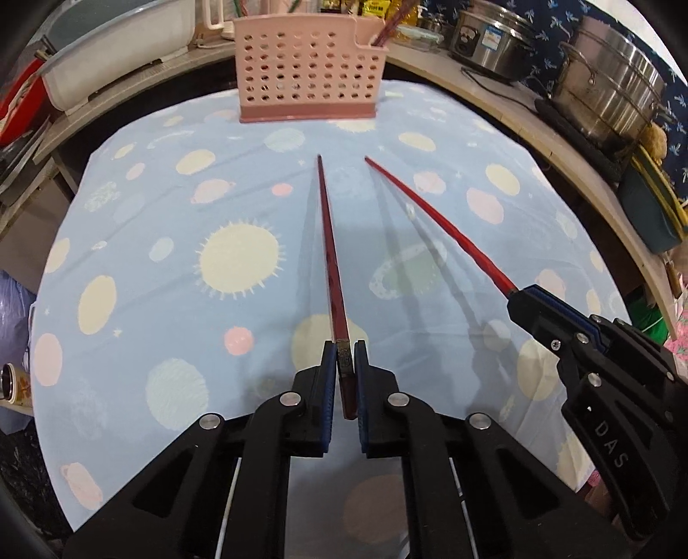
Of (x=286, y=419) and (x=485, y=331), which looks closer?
(x=286, y=419)

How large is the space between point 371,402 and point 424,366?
0.297 feet

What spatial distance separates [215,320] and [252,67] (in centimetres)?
28.2

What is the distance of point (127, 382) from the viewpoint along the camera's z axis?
125mm

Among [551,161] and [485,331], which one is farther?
[551,161]

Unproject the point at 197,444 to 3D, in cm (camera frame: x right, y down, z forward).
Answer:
(-4.2, 4.7, 5.5)

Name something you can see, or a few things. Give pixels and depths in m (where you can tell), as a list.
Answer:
- dark red chopstick (331, 258): 0.167 m
- pink perforated utensil basket (308, 82): 0.252 m
- white tub (108, 56)
- pale blue tablecloth (172, 301): 0.159 m

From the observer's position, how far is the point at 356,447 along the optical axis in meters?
0.130

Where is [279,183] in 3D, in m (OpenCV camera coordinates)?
(-0.060, -0.087, 0.225)

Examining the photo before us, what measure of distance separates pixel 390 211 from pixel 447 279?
77 millimetres

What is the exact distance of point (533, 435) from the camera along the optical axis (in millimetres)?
133

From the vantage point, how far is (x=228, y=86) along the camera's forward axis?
0.521m

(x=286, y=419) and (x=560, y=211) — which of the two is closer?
(x=286, y=419)

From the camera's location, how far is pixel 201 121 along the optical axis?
285mm

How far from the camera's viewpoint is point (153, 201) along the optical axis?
0.203 m

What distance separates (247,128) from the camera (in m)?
0.274

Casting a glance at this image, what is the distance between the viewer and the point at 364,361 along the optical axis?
10.2cm

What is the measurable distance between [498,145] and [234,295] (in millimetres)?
422
